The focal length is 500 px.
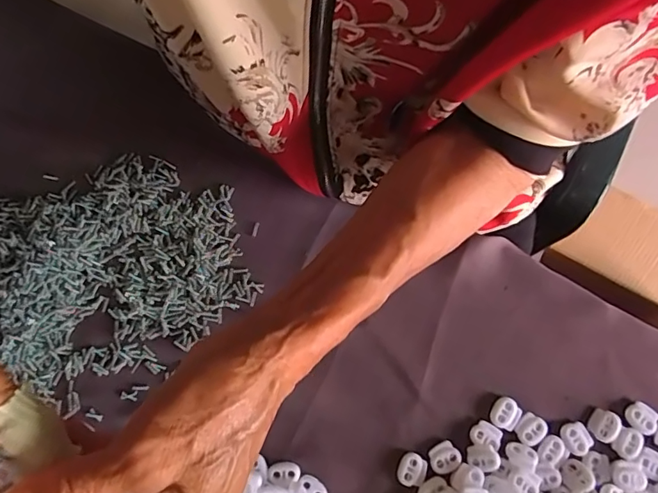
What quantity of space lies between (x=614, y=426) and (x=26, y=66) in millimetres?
585

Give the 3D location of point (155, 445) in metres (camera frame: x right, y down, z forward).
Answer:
(-0.063, 0.072, 0.181)

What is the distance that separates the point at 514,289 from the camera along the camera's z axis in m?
0.397

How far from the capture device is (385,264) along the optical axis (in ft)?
0.837

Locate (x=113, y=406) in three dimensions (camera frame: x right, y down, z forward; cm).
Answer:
(-15.9, 11.8, 36.8)

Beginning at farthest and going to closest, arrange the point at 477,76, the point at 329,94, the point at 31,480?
the point at 329,94 → the point at 477,76 → the point at 31,480

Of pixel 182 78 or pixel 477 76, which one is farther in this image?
pixel 182 78

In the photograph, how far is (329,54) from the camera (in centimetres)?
30.6

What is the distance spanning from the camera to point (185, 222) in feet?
1.302

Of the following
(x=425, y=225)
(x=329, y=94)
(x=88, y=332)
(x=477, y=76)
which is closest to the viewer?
(x=477, y=76)

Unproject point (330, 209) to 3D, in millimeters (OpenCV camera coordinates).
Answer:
(1, -30, 407)

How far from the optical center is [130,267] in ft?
1.278

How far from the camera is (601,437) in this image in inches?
14.50

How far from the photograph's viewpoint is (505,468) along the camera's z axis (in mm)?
358

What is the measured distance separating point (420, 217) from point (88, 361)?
0.889 feet

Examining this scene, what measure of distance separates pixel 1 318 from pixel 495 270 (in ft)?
1.243

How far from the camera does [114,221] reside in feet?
1.295

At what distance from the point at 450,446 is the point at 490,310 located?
0.105 m

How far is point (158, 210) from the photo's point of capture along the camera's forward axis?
1.309ft

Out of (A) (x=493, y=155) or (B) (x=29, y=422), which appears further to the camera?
(A) (x=493, y=155)

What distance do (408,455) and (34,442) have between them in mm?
253

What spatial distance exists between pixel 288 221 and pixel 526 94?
8.29 inches
